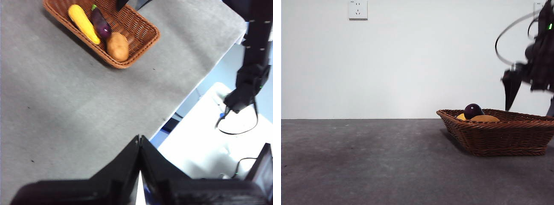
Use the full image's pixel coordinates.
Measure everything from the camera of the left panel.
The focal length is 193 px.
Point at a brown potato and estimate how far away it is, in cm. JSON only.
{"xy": [117, 47], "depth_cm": 51.3}
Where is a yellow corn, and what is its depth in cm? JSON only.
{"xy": [84, 23], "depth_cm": 52.2}
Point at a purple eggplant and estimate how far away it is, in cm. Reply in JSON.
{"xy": [101, 24], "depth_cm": 51.7}
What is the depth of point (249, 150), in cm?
54.1
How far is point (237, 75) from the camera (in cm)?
50.3
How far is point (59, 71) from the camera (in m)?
0.504
